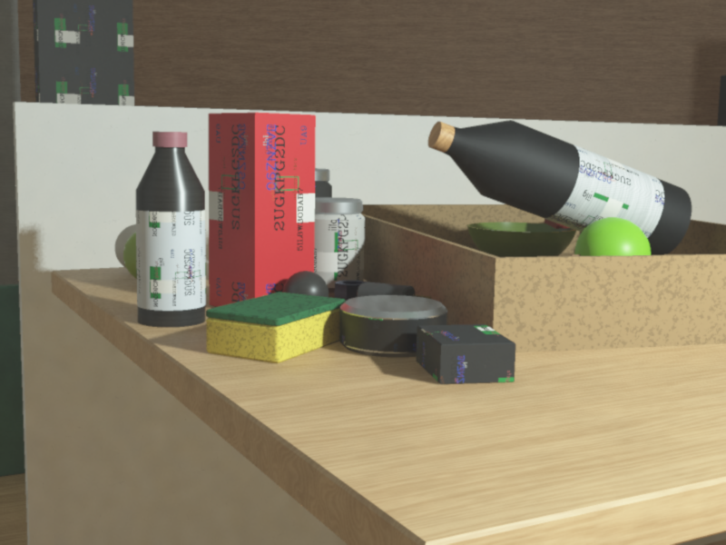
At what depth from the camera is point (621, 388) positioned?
24.68 inches

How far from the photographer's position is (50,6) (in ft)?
7.190

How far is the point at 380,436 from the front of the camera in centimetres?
51.5

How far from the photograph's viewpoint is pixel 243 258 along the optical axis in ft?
2.823

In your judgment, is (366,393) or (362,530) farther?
(366,393)

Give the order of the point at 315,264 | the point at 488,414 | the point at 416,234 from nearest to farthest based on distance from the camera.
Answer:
the point at 488,414
the point at 416,234
the point at 315,264

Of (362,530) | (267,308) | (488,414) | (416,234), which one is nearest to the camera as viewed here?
(362,530)

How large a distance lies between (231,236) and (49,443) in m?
0.640

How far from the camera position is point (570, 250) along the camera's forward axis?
1.385 meters

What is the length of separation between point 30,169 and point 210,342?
0.700 metres

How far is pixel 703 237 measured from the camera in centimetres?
110.6

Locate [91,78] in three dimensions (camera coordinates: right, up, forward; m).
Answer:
(-0.662, 0.472, 2.257)

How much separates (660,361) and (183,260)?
15.71 inches

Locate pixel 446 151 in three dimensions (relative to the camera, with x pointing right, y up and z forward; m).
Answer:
(0.090, 0.129, 0.988)

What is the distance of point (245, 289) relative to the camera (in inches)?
33.96

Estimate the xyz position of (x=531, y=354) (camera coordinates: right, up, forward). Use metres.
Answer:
(0.131, -0.064, 0.722)

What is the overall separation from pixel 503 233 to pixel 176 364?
24.31 inches

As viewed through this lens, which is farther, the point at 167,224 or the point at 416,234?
the point at 416,234

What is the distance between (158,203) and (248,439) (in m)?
0.300

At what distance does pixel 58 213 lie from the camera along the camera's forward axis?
1.305 m

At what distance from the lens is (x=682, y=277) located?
75.7 cm

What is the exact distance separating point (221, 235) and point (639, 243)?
43.5 centimetres

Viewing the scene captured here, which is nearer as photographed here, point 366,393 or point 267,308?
point 366,393
